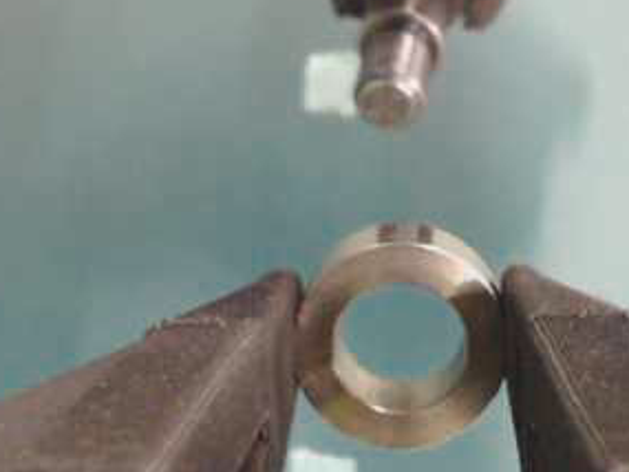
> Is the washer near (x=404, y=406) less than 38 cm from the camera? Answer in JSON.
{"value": true}
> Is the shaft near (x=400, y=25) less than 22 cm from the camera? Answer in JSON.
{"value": true}
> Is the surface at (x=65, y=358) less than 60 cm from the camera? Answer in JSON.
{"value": true}
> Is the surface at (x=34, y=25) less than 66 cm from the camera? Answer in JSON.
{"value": true}
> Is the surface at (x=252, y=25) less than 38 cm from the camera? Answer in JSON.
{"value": true}
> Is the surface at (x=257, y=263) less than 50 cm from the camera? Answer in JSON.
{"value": true}
